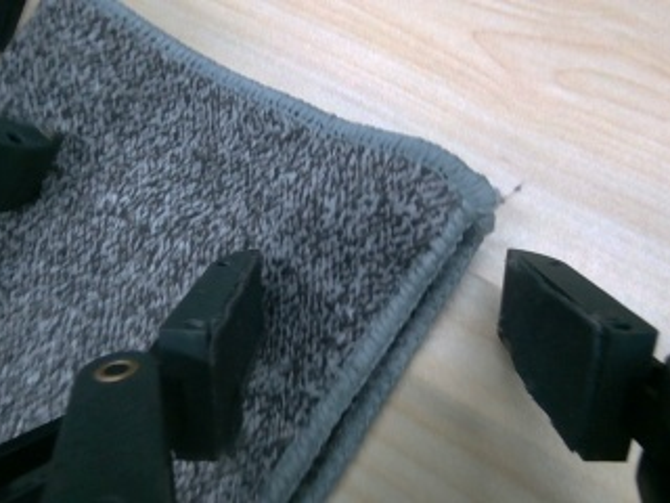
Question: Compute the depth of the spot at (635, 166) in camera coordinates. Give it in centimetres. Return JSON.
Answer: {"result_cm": 12}

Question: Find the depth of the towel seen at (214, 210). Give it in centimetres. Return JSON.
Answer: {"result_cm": 10}

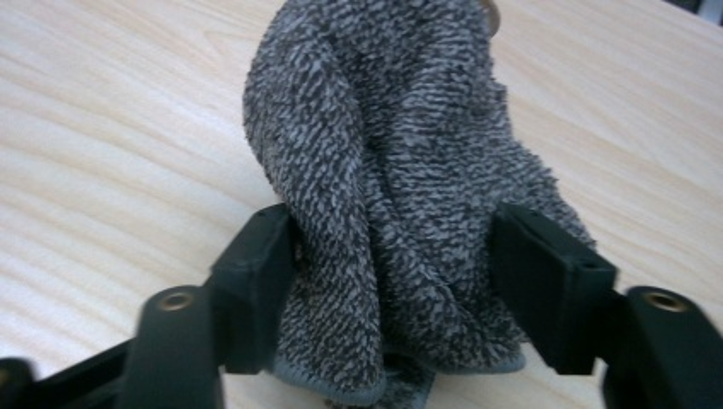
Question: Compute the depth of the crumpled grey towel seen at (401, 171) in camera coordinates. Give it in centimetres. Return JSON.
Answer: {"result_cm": 10}

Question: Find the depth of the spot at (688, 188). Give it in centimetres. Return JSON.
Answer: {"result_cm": 18}

